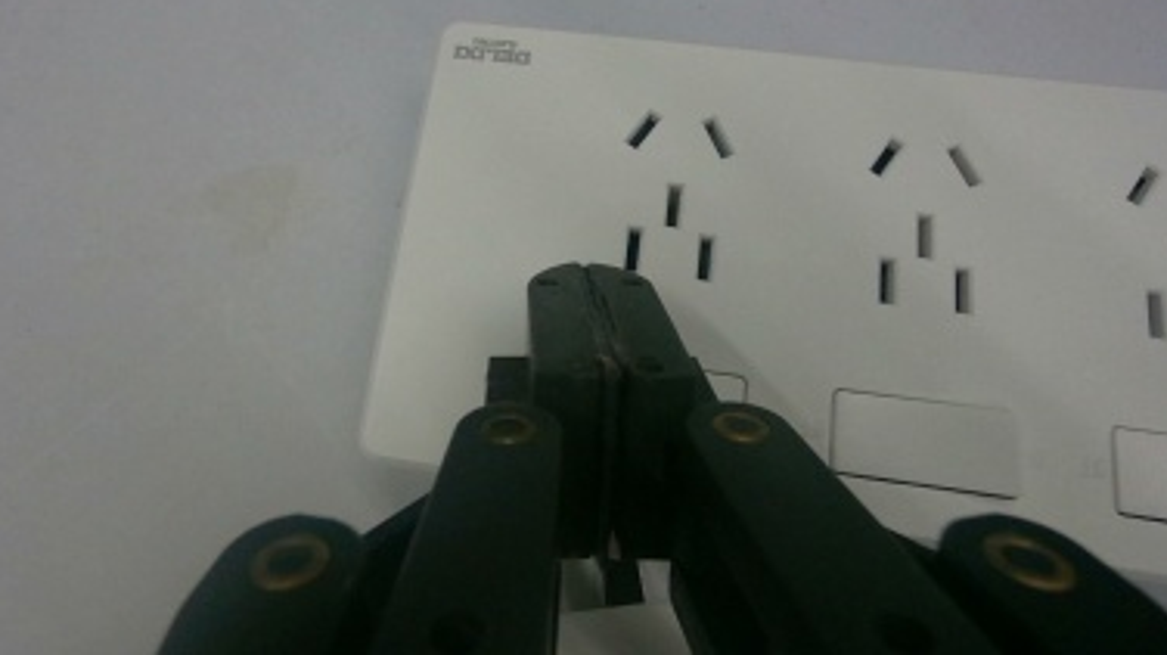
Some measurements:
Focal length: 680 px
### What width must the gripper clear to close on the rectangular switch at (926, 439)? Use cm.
roughly 1.4 cm

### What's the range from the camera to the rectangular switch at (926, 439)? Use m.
roughly 0.111 m

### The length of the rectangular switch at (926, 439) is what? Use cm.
roughly 2.9 cm

